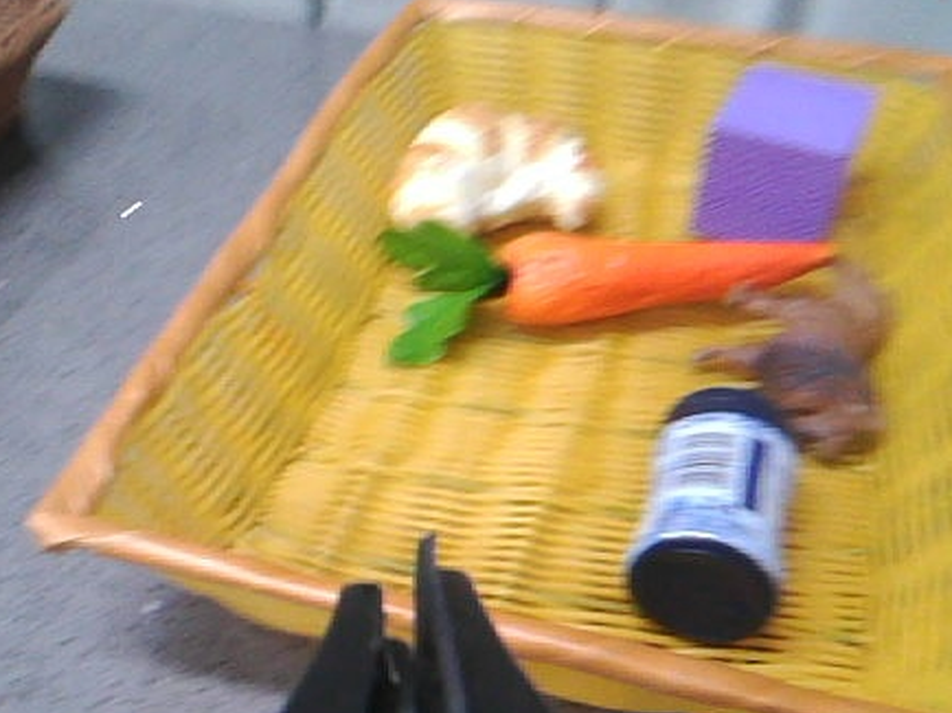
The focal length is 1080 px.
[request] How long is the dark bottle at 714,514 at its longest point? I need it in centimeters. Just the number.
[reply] 8.7
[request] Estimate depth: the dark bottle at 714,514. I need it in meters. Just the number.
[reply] 0.329
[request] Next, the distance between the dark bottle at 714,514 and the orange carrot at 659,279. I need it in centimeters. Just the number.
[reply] 15.1
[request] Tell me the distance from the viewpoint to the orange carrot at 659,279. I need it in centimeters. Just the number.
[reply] 45.5
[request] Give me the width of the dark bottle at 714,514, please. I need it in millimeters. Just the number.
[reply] 42
